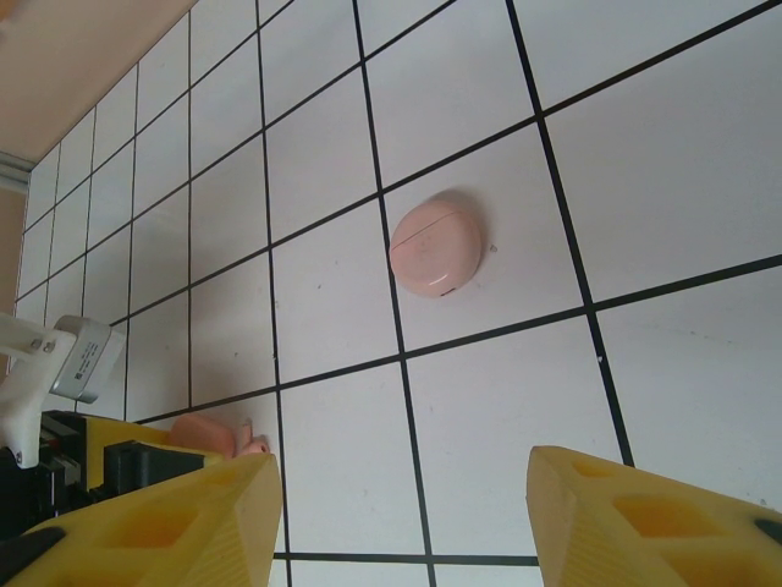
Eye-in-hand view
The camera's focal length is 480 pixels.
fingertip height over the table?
137 mm.
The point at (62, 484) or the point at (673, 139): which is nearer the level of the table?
The point at (673, 139).
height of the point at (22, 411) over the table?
129 mm.
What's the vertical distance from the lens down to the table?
218 mm.
